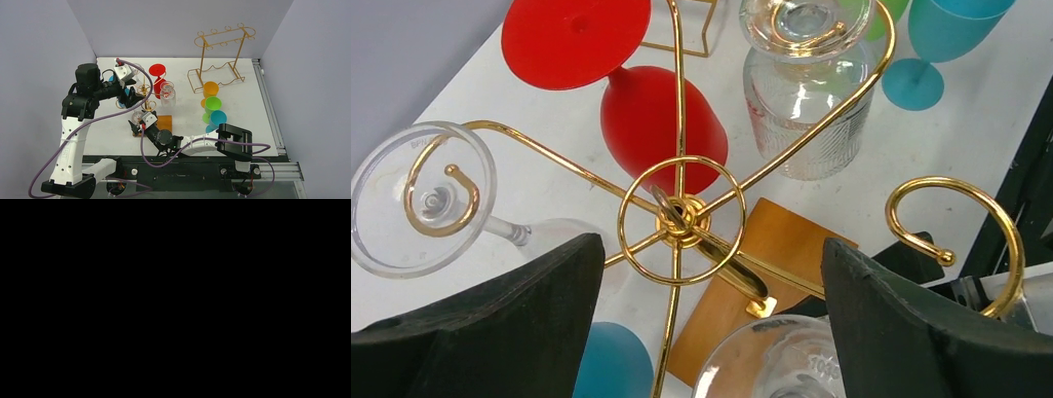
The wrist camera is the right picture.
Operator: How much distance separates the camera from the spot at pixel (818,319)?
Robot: 9.4 inches.
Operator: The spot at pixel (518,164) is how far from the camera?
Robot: 23.1 inches.
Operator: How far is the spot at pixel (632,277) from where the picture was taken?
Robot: 20.3 inches.
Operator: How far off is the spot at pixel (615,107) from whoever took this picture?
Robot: 10.6 inches.
